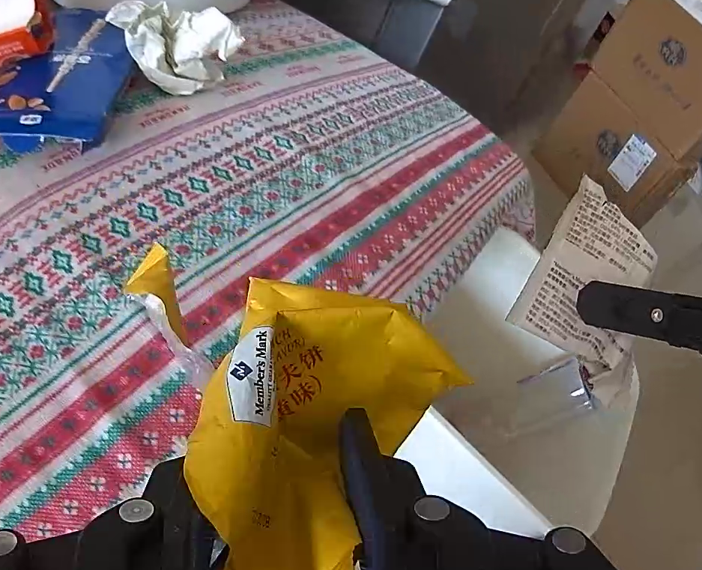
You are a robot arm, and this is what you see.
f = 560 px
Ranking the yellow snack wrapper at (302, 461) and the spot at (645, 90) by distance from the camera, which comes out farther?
The spot at (645, 90).

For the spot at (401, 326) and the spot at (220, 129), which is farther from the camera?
The spot at (220, 129).

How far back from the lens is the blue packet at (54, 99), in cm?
~21.5 cm.

